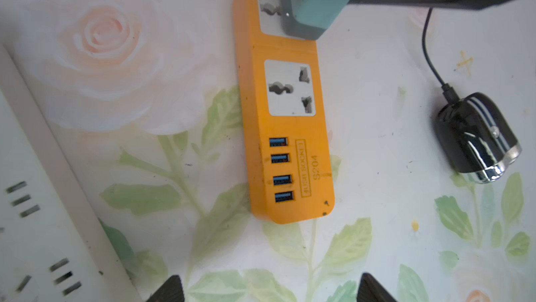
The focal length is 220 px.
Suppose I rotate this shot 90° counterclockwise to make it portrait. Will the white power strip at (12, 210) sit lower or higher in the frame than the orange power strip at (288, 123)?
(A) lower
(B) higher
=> (A) lower
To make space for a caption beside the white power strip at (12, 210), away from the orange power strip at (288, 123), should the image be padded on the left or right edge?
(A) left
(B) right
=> (A) left
